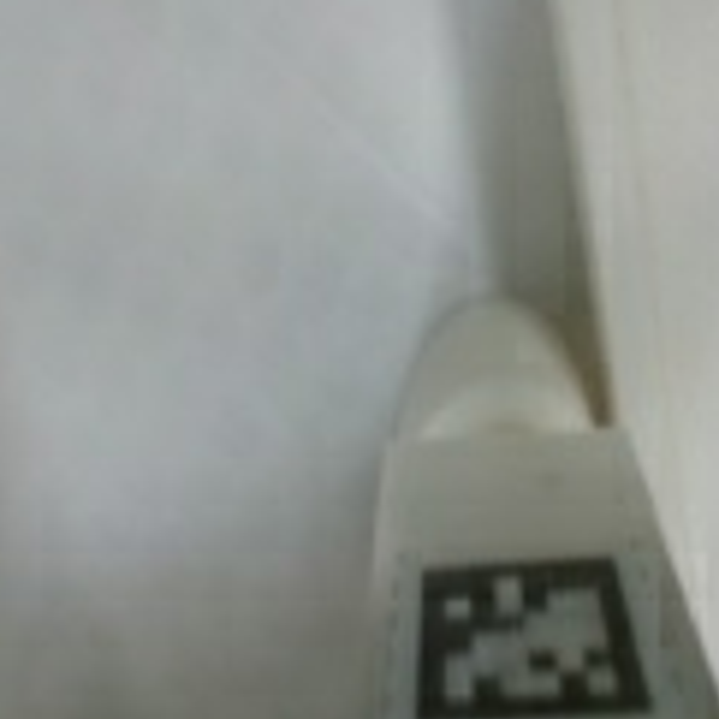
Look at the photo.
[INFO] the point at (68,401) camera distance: 17 cm.
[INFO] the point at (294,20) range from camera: 15 cm.
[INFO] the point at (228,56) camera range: 15 cm.
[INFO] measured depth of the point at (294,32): 15 cm.
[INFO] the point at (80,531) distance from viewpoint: 17 cm.
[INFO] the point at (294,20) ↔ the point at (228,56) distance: 1 cm.
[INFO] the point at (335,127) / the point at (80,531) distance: 6 cm.
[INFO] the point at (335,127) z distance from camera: 15 cm.
